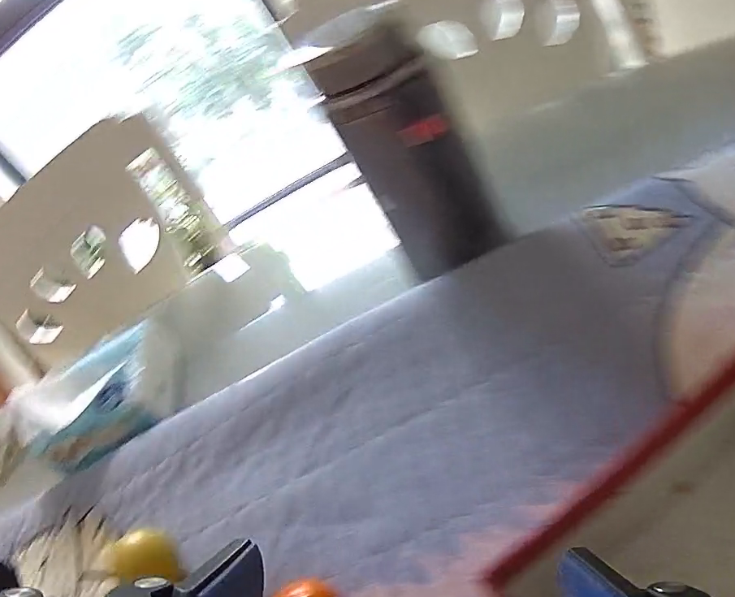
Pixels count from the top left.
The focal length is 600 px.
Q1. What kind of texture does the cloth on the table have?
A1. Quilted, with stitched lines

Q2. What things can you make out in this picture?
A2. There is a dark bottle, pale chairs with cut-out holes, a blue-and-white packet, a quilted cloth, a yellow round object, an orange round object and a red-edged item.

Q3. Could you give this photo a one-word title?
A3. Tabletop

Q4. Which of these is closer to the viewer: the yellow apple located at (x=145, y=553) or the red-rimmed white tray located at (x=661, y=440)? Use a full sentence.
A4. Of the yellow apple located at (x=145, y=553) and the red-rimmed white tray located at (x=661, y=440), the camera is closer to the red-rimmed white tray.

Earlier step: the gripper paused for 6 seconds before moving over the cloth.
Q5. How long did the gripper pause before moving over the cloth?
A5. The gripper paused for 6 seconds.

Q6. The surface at (x=300, y=67) vs the surface at (x=136, y=227): is the first one nearer the camera? True or false?
A6. true

Q7. Can you tell how far the surface at (x=660, y=538) is from the camera? Use a full sentence.
A7. The photo places the surface at (x=660, y=538) at a depth of 224 mm.

